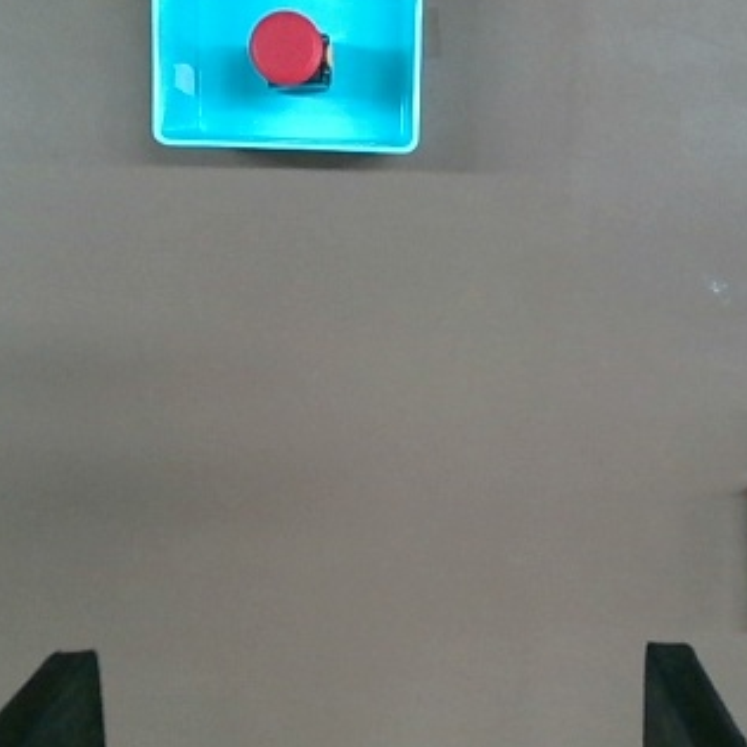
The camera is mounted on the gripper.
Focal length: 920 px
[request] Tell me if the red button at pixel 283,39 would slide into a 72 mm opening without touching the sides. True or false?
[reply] true
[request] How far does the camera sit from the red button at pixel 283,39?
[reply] 48.3 cm
